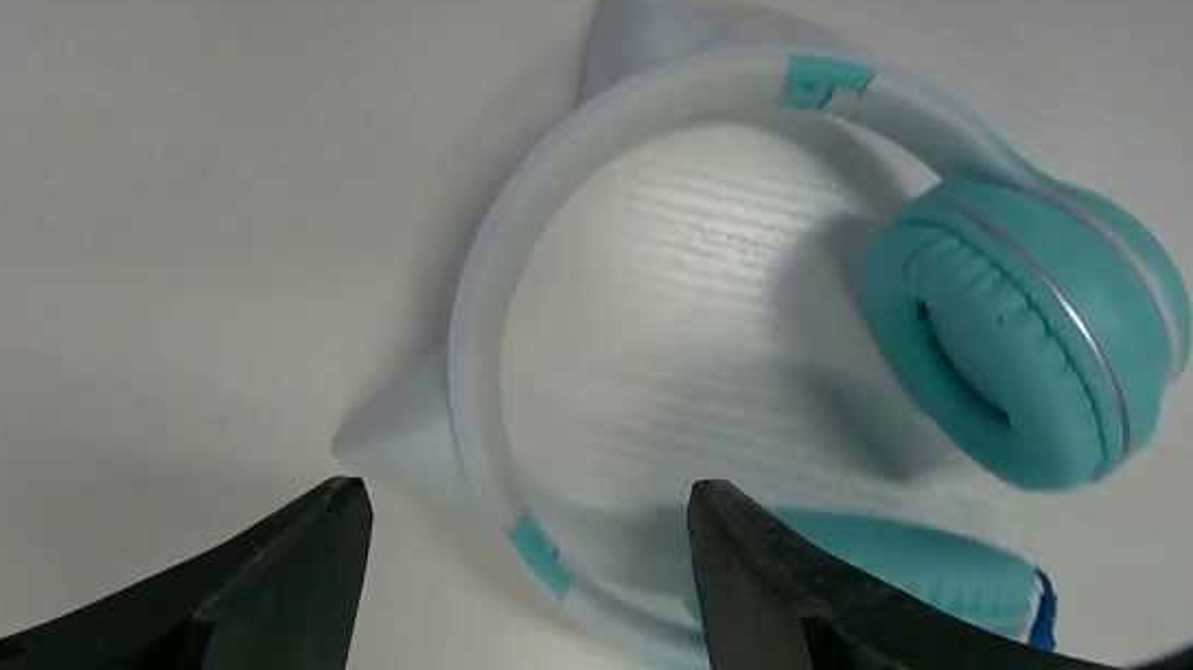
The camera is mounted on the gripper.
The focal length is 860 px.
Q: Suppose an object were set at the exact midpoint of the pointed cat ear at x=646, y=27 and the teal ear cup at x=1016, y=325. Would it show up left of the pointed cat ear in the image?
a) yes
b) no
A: b
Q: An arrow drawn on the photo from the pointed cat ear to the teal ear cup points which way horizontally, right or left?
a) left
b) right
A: b
